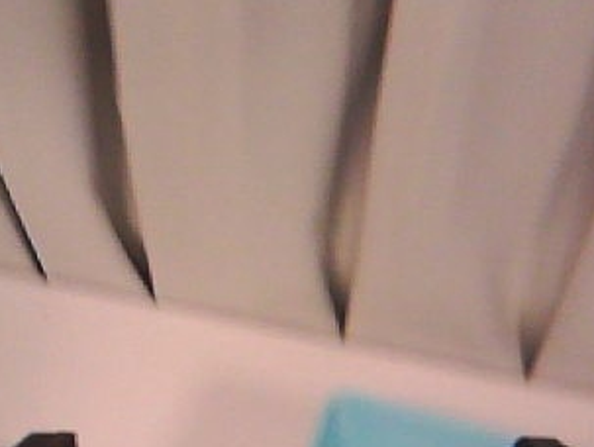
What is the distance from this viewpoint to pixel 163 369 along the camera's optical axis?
597 millimetres

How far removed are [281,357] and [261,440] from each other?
2.39 inches

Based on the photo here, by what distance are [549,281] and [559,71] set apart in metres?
0.151

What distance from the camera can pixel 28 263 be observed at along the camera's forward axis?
638mm

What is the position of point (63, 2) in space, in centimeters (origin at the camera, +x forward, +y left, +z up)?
(45.5, 10.8, 10.2)

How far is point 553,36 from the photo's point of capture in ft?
1.338

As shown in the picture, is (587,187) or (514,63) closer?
(514,63)

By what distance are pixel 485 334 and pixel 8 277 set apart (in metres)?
0.317

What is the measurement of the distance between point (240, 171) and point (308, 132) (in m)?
0.046

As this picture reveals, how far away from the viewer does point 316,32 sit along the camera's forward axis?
0.432 m

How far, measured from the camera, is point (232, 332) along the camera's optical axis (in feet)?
2.024

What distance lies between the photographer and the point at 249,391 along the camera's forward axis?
586mm

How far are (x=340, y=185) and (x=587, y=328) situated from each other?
159 mm

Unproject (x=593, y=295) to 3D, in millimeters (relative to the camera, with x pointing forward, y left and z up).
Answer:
(511, -156, -38)

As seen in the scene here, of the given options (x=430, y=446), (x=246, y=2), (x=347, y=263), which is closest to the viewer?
(x=246, y=2)

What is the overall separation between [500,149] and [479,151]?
0.034ft

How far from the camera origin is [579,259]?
19.78 inches

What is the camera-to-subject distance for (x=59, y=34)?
464 millimetres

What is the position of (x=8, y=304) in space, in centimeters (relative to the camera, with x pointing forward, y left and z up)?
(63.2, 18.9, -5.4)

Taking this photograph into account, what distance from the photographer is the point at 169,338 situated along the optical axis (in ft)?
2.015

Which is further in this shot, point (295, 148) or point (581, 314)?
point (581, 314)

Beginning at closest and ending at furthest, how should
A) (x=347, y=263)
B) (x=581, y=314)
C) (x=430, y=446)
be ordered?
(x=430, y=446)
(x=581, y=314)
(x=347, y=263)
